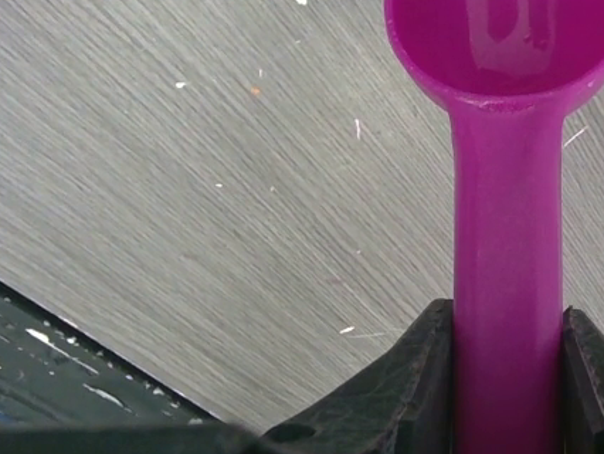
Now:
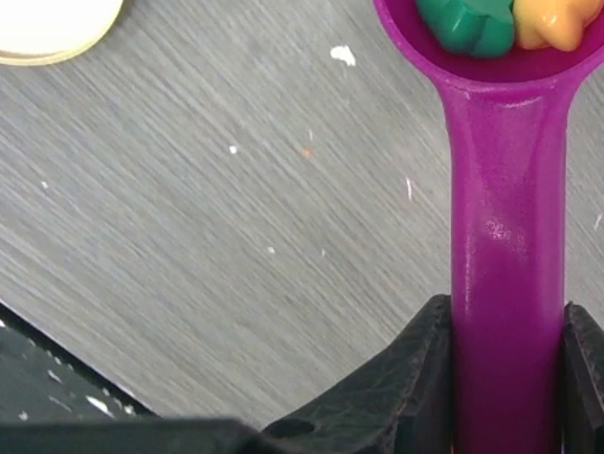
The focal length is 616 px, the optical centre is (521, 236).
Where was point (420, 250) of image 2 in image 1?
[367, 187]
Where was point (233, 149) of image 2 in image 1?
[179, 85]
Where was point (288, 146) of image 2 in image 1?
[237, 84]
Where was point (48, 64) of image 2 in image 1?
out of view
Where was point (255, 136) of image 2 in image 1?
[203, 73]
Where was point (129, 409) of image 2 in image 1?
[72, 339]
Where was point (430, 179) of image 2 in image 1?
[378, 120]
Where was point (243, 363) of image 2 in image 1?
[190, 295]
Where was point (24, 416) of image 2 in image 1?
out of view
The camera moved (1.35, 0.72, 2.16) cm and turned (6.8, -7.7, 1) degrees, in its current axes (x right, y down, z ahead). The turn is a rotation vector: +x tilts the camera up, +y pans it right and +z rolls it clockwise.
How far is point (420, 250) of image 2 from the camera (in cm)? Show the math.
In image 1: (367, 187)
Lens distortion: small
With the camera's turn undone = (367, 187) rotated by (-6.8, 7.7, -1) degrees = (453, 263)
Shift in x = 453 - 420 = 33 px
Pixels from centre = 453 - 521 = -68 px
Depth = (focal length · move right - pixels from centre · move ahead) / shift = (616 · 1.35 - (-68) · 2.16) / 33 = (831.6 - (-146.88)) / 33 = 978.48 / 33 = 29.7 cm
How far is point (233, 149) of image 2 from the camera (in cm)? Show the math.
In image 1: (179, 85)
Lens distortion: small
With the camera's turn undone = (179, 85) rotated by (-6.8, 7.7, -1) degrees = (284, 172)
Shift in x = 284 - 233 = 51 px
Pixels from centre = 284 - 521 = -237 px
Depth = (focal length · move right - pixels from centre · move ahead) / shift = (616 · 1.35 - (-237) · 2.16) / 51 = (831.6 - (-511.92)) / 51 = 1343.52 / 51 = 26.3 cm
